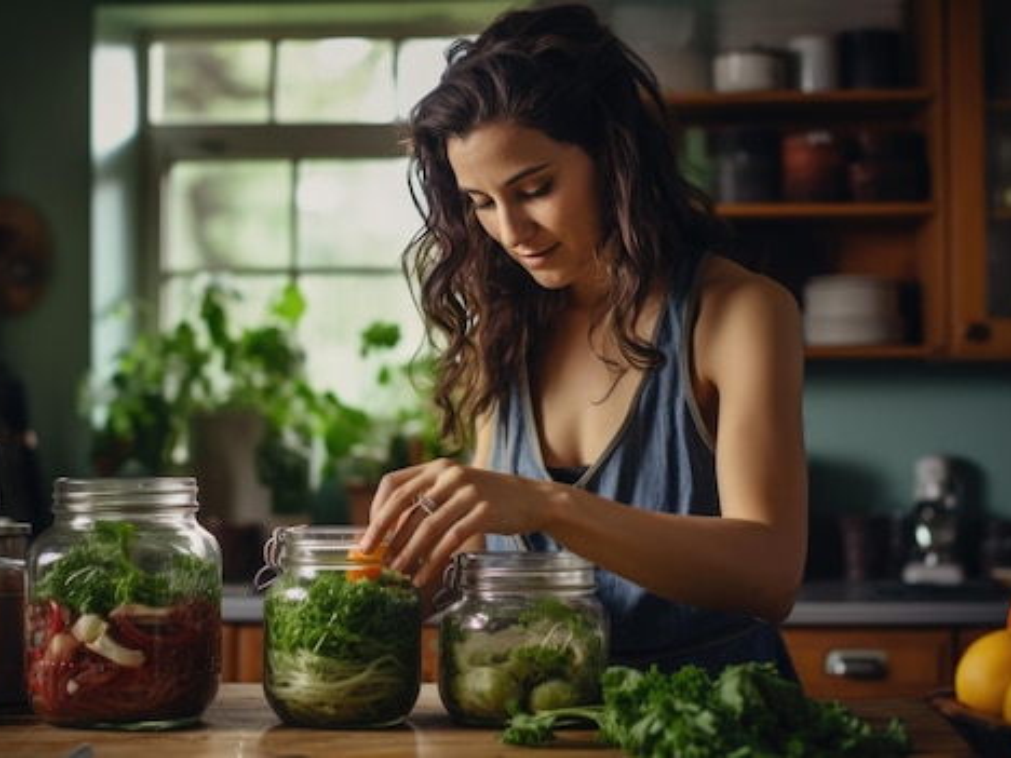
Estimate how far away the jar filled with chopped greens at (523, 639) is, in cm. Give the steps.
Opposite edges: (502, 551), (502, 727)
Real size ≈ 16.1 cm
Apparent size = 727 - 551 = 176 px
Focal length ≈ 1740 px
Depth = focal length · real size / apparent size = 1740 · 16.1 / 176 = 159.2 cm
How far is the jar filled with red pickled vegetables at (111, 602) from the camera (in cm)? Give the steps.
Opposite edges: (128, 478), (128, 729)
Real size ≈ 23.1 cm
Apparent size = 729 - 478 = 251 px
Depth = focal length · real size / apparent size = 1740 · 23.1 / 251 = 160.1 cm
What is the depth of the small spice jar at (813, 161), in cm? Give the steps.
Opposite edges: (813, 130), (813, 201)
Real size ≈ 16.1 cm
Apparent size = 201 - 130 = 71 px
Depth = focal length · real size / apparent size = 1740 · 16.1 / 71 = 394.6 cm
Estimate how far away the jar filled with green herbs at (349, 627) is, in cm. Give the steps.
Opposite edges: (337, 526), (337, 728)
Real size ≈ 18.4 cm
Apparent size = 728 - 526 = 202 px
Depth = focal length · real size / apparent size = 1740 · 18.4 / 202 = 158.5 cm
